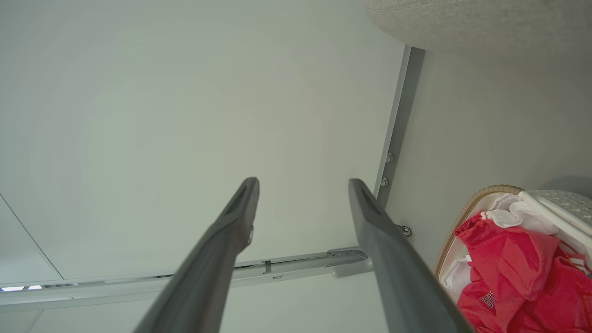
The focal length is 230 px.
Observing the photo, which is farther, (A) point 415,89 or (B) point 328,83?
(A) point 415,89

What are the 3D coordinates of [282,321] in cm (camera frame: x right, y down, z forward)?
(-3.9, 46.8, 67.2)

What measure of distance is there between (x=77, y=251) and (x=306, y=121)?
0.87 metres

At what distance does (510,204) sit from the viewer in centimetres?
32.8

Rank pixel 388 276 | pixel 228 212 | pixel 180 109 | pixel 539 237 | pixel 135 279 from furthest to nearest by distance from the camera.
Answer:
1. pixel 135 279
2. pixel 180 109
3. pixel 539 237
4. pixel 228 212
5. pixel 388 276

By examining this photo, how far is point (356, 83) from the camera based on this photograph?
2.062 feet

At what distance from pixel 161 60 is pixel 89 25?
15.7cm

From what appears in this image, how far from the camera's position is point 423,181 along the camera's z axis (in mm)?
677

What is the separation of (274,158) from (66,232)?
0.70 meters

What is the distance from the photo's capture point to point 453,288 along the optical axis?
16.73 inches

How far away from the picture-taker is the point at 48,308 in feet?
2.16

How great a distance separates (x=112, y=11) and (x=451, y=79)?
31.49 inches

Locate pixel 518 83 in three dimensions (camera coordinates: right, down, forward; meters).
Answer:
(0.411, -0.151, 0.398)

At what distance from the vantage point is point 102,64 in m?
0.51

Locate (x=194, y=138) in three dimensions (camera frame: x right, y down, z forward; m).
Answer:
(-0.281, -0.077, 0.629)

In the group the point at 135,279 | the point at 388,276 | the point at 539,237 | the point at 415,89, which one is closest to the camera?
the point at 388,276

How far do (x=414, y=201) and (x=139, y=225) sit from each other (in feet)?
2.93

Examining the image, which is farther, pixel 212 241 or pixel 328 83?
pixel 328 83

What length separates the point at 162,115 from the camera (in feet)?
1.92

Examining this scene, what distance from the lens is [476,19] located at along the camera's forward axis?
16.6 cm

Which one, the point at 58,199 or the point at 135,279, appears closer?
the point at 58,199

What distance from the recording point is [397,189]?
818 mm

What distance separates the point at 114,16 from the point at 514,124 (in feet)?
2.80
